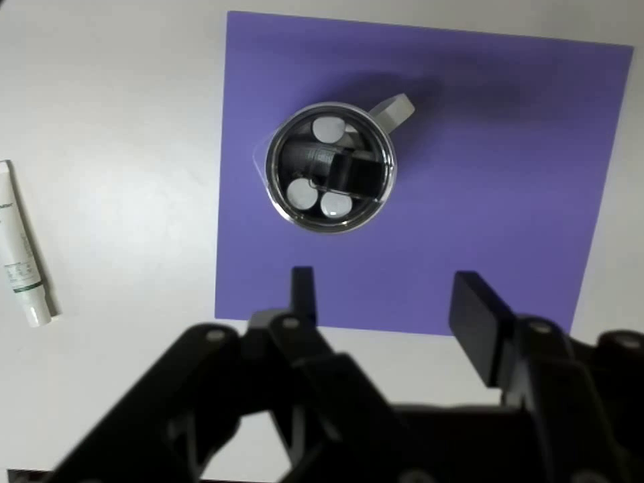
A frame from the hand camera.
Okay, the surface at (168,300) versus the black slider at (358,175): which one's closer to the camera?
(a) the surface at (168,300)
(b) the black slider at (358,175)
(b) the black slider at (358,175)
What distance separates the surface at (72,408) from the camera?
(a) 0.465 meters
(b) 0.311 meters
(a) 0.465 meters
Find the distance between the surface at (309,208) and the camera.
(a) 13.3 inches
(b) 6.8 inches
(a) 13.3 inches
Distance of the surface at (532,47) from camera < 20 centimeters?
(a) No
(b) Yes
(a) No
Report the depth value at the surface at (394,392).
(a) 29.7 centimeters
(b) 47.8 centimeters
(b) 47.8 centimeters
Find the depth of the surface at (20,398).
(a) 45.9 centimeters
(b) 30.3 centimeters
(a) 45.9 centimeters
